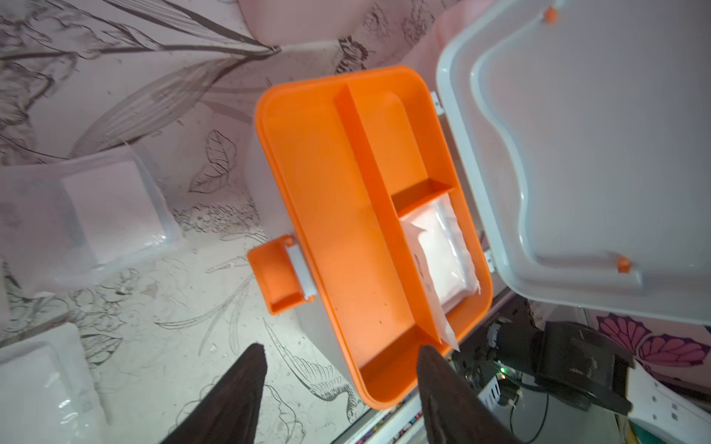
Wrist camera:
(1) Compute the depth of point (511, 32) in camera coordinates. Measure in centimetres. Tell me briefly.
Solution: Point (511, 32) has a depth from the camera of 18.1 centimetres.
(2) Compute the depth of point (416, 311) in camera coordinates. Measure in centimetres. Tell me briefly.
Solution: Point (416, 311) has a depth from the camera of 21.6 centimetres.
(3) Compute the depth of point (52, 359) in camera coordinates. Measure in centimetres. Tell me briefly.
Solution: Point (52, 359) has a depth from the camera of 18.9 centimetres.
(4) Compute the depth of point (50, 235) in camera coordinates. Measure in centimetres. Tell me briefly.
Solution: Point (50, 235) has a depth from the camera of 19.9 centimetres.
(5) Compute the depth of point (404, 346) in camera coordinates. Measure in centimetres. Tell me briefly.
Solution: Point (404, 346) has a depth from the camera of 21.2 centimetres.
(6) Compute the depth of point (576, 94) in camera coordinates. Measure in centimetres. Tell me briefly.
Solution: Point (576, 94) has a depth from the camera of 17.0 centimetres.
